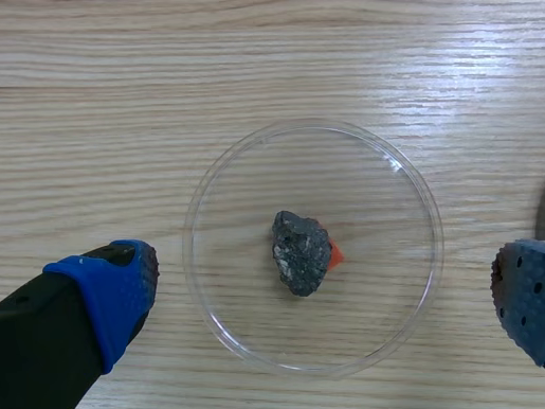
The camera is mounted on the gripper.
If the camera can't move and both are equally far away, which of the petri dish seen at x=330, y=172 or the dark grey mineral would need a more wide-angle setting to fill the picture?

the petri dish

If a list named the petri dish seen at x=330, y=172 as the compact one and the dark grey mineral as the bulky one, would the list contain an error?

yes

